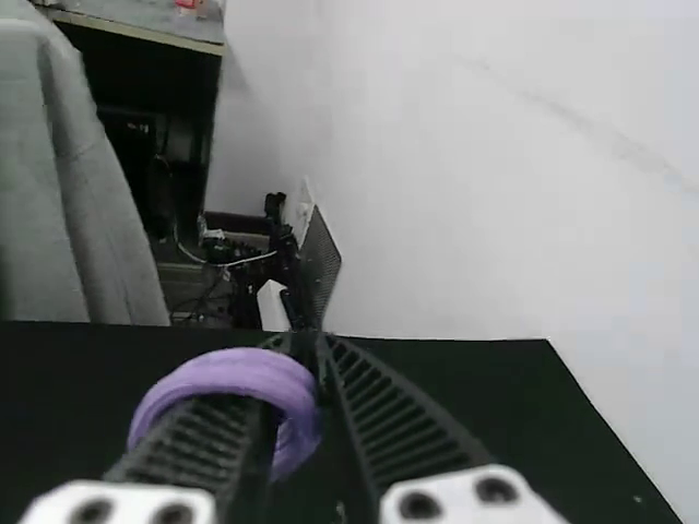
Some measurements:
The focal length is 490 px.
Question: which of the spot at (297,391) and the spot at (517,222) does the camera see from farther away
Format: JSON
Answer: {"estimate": "spot at (517,222)"}

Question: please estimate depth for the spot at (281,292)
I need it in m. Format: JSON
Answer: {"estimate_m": 1.299}

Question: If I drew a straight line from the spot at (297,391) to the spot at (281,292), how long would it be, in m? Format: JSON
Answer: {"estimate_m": 1.200}

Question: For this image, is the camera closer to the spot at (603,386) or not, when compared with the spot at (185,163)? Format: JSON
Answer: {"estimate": true}

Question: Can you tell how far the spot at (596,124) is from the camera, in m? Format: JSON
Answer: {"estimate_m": 0.551}

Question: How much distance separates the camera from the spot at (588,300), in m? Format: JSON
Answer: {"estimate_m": 0.537}

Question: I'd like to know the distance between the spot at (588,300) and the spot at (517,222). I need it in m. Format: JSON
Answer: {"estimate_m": 0.151}

